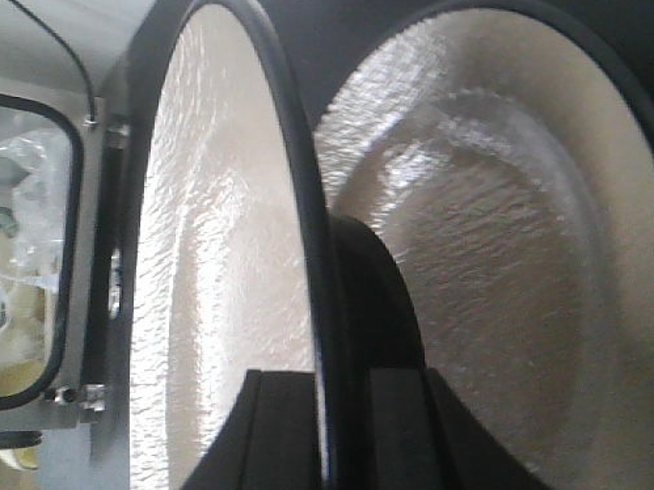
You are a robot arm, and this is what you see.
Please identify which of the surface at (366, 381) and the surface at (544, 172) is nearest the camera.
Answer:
The surface at (366, 381).
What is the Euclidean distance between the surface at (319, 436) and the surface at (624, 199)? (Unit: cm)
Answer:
About 11 cm.
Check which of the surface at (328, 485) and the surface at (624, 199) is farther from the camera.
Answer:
The surface at (624, 199).
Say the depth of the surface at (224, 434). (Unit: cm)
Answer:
About 9 cm.
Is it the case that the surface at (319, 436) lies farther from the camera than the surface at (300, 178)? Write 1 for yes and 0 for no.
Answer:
0
